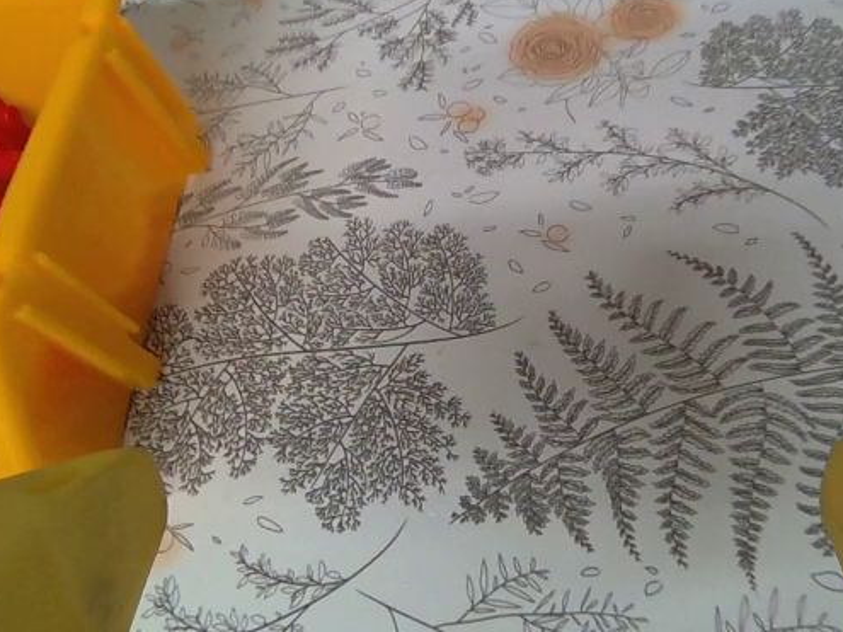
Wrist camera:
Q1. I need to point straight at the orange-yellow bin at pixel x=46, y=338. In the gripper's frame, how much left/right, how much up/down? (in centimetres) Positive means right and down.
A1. -11.6, 2.9

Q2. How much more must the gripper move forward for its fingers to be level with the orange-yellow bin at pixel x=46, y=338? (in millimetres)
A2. 75

